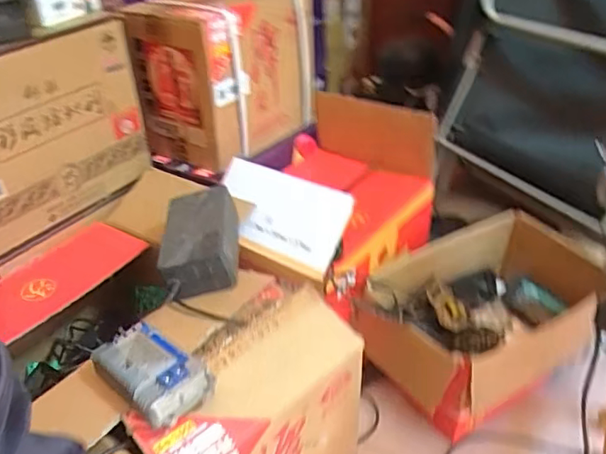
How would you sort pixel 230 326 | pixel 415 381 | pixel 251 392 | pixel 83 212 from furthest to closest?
1. pixel 83 212
2. pixel 415 381
3. pixel 230 326
4. pixel 251 392

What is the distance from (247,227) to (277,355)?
1.005 feet

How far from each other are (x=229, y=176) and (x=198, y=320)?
346mm

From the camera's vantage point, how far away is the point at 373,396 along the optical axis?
1.021 metres

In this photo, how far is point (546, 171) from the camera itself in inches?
47.04

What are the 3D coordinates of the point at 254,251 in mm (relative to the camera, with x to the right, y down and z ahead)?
(-82, 43, 954)

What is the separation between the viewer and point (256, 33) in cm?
101.9

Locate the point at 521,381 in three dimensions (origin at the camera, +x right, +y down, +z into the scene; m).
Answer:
(0.340, 0.242, 0.885)

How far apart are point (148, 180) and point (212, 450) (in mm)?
592

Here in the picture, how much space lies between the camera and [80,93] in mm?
917

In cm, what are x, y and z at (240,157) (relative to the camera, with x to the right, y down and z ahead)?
(-11.5, -12.7, 103.3)

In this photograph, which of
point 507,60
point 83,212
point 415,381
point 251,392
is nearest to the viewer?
point 251,392

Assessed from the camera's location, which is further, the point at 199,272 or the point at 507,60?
the point at 507,60

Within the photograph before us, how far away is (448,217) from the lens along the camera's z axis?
4.755 ft

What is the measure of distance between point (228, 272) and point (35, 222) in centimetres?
37.0

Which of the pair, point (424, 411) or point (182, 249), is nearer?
point (182, 249)

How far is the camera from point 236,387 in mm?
678

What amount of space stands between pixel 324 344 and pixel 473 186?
79.5cm

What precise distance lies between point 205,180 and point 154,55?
0.777ft

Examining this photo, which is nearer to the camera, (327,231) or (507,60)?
(327,231)

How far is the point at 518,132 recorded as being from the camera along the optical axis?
117.4cm

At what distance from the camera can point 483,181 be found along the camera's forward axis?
132.7 centimetres

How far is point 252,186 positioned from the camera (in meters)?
0.992
